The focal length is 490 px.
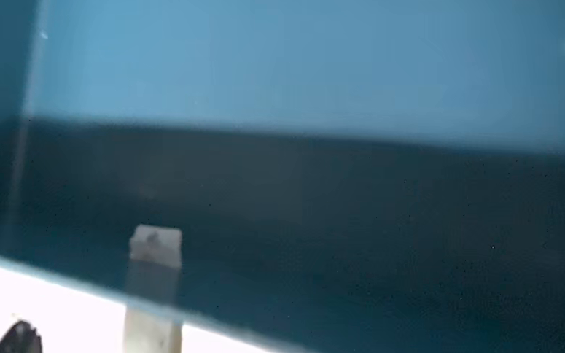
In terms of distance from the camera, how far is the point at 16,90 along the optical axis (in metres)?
0.15

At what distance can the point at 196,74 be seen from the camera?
0.14 meters

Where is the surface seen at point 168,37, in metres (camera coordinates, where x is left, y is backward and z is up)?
(0.034, -0.142, 0.039)

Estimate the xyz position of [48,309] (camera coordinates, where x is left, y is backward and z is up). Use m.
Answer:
(0.163, -0.337, -0.088)

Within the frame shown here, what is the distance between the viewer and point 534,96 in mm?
124

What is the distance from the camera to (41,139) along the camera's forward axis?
0.505ft

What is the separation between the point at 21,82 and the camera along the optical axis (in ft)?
0.50

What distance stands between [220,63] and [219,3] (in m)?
0.02

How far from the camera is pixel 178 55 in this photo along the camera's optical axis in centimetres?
14.1

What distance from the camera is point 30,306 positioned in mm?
343

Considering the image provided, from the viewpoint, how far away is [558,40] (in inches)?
4.77

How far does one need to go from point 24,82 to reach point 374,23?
11.4 centimetres

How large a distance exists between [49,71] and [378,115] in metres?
0.10

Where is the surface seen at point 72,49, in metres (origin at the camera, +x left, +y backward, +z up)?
(0.070, -0.151, 0.039)

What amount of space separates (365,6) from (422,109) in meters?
0.03

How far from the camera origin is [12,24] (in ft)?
0.47
